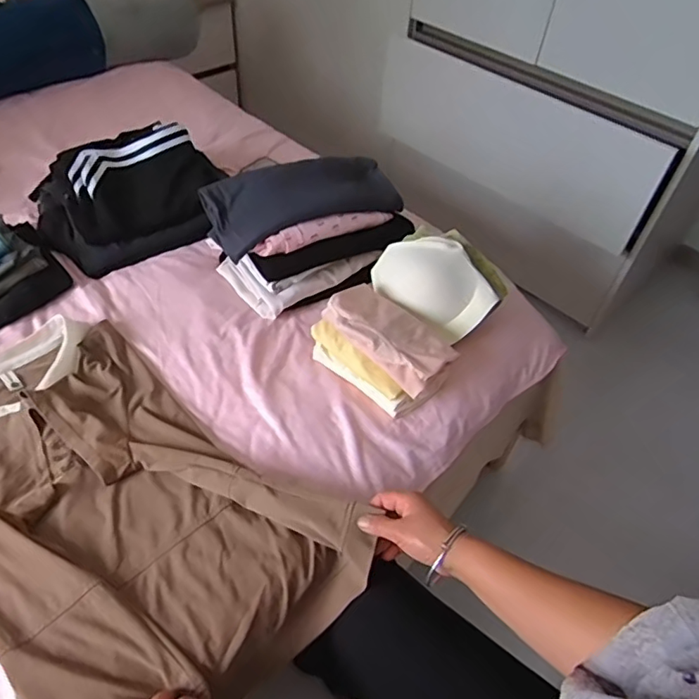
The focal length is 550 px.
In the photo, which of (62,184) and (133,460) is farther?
(62,184)

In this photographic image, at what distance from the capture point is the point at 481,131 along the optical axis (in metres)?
1.453

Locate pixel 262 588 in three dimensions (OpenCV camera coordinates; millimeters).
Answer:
(-97, 265, 607)

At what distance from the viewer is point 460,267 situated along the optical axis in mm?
852

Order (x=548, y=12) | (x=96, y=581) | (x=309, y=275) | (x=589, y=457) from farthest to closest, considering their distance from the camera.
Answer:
(x=548, y=12), (x=589, y=457), (x=309, y=275), (x=96, y=581)

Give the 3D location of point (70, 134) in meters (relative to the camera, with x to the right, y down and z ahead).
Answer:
(-0.632, -0.485, 1.243)

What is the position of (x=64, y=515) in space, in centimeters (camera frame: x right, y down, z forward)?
(-33.0, 19.3, 63.3)

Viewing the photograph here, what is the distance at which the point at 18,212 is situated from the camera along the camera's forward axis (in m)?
1.013

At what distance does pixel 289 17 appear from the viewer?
199.0 cm

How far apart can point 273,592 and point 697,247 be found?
180.7cm

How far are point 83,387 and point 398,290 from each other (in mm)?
482

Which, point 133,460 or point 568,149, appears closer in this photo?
point 133,460

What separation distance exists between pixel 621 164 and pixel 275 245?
92.8 cm

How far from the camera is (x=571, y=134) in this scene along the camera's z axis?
1320mm

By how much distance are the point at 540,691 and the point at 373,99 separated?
1.644 meters

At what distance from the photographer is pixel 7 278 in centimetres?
84.4

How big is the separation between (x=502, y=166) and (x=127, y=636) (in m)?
1.345

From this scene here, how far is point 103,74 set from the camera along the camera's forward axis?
146.5 centimetres

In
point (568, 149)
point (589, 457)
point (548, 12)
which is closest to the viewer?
point (589, 457)

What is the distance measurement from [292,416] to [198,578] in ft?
0.785

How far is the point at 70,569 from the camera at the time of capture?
0.582 m

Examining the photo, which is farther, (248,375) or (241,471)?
(248,375)

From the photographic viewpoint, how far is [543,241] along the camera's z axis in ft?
4.940
